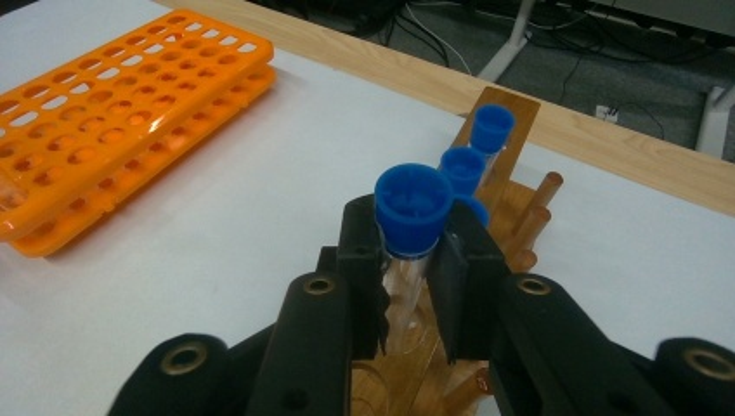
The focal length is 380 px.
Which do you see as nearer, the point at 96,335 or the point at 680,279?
the point at 96,335

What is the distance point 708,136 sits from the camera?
1.220 meters

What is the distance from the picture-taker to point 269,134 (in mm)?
330

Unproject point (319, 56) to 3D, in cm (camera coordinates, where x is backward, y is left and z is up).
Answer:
(-44.3, 5.5, 17.8)

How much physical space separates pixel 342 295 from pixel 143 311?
0.217 meters

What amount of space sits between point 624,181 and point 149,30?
43.4cm

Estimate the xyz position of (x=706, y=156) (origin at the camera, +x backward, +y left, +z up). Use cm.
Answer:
(-34.9, -31.6, 4.7)

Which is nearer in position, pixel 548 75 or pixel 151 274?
pixel 151 274

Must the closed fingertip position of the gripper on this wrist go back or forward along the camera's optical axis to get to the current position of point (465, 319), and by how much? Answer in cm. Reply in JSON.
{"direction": "back", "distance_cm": 3.5}

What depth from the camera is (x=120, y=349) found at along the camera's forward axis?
0.715ft

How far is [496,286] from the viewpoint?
0.075m

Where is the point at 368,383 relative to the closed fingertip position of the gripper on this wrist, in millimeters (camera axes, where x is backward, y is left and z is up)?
(-17, 8, -54)

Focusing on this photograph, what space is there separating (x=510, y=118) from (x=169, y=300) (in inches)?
8.76

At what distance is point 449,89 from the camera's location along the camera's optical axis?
0.406 metres

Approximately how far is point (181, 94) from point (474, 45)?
5.187 ft

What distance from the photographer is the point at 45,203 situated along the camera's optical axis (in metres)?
0.224

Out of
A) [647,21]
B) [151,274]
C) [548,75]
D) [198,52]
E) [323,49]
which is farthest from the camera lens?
[647,21]

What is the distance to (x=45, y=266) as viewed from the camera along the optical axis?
0.820ft

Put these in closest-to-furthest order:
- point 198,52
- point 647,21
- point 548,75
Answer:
point 198,52
point 548,75
point 647,21

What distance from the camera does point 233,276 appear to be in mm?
247

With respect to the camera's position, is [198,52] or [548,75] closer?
[198,52]

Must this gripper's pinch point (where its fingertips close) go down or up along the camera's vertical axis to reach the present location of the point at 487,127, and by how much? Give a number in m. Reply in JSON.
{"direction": "up", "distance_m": 0.039}

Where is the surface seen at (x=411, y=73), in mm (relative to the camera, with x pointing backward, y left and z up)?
(-424, -51, 151)

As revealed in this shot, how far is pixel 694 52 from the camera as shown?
156.6 cm

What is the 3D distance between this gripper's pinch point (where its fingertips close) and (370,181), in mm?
188

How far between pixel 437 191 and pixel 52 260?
0.286 metres

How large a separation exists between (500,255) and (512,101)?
7.01 inches
